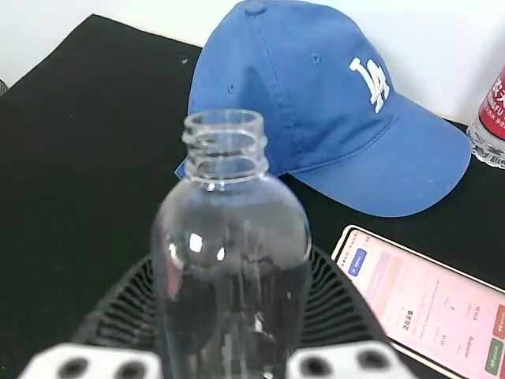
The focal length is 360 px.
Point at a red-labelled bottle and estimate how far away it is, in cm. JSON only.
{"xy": [493, 118], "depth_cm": 28.2}
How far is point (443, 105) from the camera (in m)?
0.362
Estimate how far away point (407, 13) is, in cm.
31.4
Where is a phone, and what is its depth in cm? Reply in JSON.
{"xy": [434, 303], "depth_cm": 25.6}
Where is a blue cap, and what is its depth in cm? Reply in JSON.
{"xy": [323, 110], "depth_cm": 27.2}
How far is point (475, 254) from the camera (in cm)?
27.1
